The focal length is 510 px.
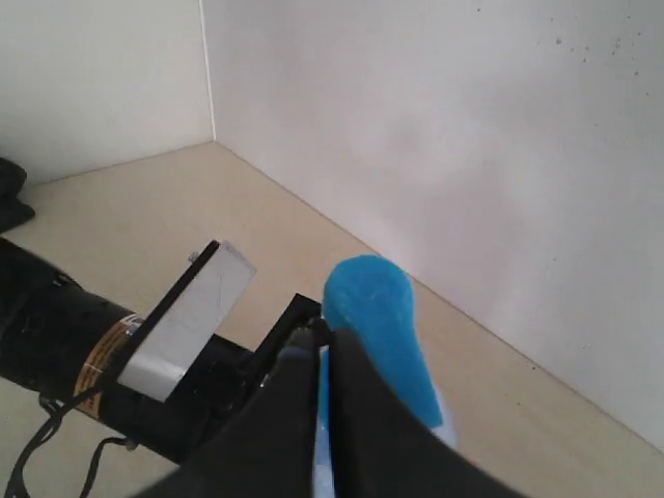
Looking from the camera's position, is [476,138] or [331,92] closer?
[476,138]

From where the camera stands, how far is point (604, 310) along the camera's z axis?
416 mm

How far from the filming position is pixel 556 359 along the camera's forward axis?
47.5 centimetres

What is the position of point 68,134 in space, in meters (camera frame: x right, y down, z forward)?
(-0.350, -0.125, 0.690)

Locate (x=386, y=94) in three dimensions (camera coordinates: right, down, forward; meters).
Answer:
(0.057, -0.134, 0.517)

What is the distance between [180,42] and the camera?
0.739 meters

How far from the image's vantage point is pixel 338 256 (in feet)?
2.008

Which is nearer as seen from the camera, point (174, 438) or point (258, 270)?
point (174, 438)

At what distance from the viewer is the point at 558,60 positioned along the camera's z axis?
0.369 metres

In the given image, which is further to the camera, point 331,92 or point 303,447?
point 331,92

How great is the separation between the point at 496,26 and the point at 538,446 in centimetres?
33.9

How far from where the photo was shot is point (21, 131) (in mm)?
649

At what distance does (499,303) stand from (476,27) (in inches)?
10.11

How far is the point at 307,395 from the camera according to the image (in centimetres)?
8.6

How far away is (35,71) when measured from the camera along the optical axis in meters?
0.630

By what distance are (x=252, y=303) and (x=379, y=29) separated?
0.302 meters

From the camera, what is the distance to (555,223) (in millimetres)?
421

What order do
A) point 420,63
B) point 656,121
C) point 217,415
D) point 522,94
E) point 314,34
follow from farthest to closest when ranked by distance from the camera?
point 314,34, point 420,63, point 522,94, point 656,121, point 217,415

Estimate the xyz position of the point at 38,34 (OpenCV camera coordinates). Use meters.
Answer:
(-0.348, -0.231, 0.616)

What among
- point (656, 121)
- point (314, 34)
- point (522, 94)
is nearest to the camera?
point (656, 121)

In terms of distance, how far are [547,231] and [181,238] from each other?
0.419 meters

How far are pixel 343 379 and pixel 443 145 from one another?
1.378 feet

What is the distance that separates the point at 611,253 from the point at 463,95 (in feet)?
0.573
